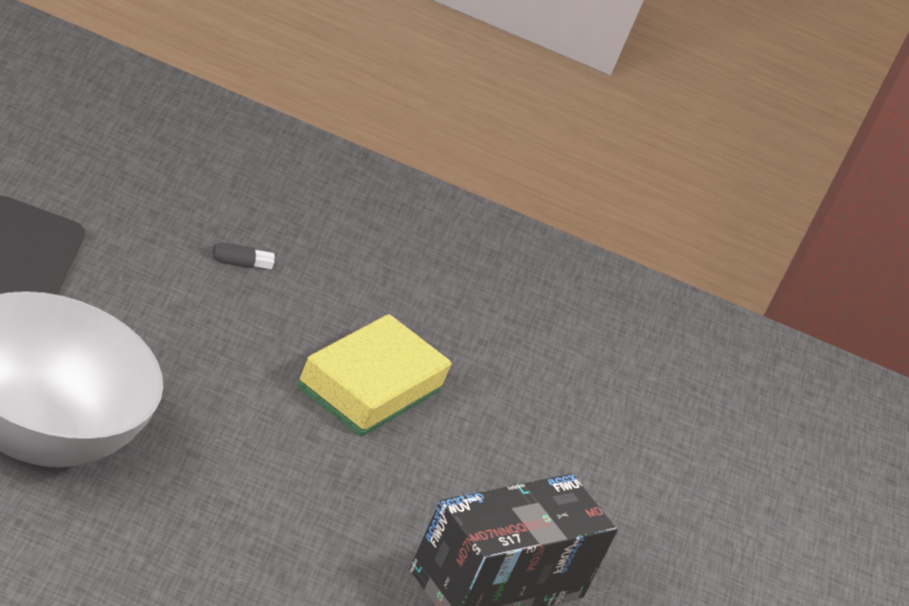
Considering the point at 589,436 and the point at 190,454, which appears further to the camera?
the point at 589,436

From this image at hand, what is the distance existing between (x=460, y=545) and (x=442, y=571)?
0.030m

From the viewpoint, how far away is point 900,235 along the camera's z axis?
287.9cm

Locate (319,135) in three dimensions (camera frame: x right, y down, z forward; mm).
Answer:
(-112, -138, 2245)

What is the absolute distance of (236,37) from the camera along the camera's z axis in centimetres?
390.4

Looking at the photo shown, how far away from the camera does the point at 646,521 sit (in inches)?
78.25

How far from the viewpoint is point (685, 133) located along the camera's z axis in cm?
411.8

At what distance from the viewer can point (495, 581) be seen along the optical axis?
71.47 inches

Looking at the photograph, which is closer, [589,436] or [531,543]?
[531,543]

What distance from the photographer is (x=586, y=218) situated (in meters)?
3.838

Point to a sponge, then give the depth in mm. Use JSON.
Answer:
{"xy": [374, 375], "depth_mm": 1965}

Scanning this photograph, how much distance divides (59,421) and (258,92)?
199.5 centimetres

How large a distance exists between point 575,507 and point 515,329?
0.946ft

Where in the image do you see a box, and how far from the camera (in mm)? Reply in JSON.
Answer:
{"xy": [514, 545], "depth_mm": 1807}

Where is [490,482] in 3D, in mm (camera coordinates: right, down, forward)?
(26, 130, 1962)

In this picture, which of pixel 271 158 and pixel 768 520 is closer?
pixel 768 520

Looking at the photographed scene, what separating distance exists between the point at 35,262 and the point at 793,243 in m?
2.152

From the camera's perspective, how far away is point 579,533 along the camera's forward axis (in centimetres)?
184.0

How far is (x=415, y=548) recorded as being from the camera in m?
1.878
